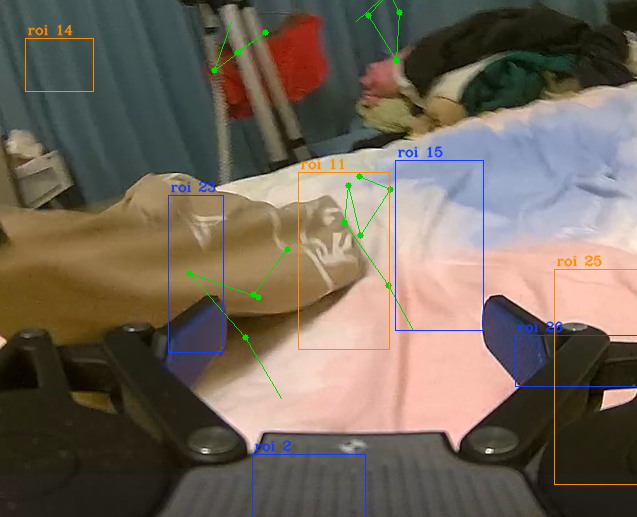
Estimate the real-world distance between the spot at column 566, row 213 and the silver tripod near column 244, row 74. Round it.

91 centimeters

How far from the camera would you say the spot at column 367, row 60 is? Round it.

147 centimeters

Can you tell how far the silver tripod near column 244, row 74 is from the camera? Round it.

104 centimeters

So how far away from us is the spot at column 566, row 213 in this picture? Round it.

29 centimeters

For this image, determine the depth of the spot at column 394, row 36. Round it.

141 centimeters

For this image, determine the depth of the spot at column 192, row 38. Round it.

152 centimeters

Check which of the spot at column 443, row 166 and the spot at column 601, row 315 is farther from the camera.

The spot at column 443, row 166

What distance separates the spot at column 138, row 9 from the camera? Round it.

150 centimeters

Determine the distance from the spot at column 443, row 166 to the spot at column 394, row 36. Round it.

117 centimeters

